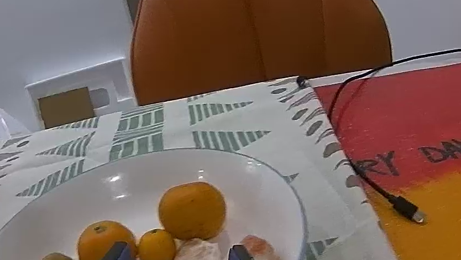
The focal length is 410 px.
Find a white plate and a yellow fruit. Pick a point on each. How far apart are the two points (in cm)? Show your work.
White plate: at (121, 190), depth ~ 31.2 cm
Yellow fruit: at (192, 211), depth ~ 25.1 cm
Gap across the image ~ 5.2 cm
Depth gap = 31.2 - 25.1 = 6.1 cm
Total distance = sqrt(gap across the image**2 + depth gap**2) = sqrt(5.2**2 + 6.1**2) = 8.0 cm
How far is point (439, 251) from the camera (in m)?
0.210
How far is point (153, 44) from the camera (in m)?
0.693
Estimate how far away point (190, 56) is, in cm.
71.5
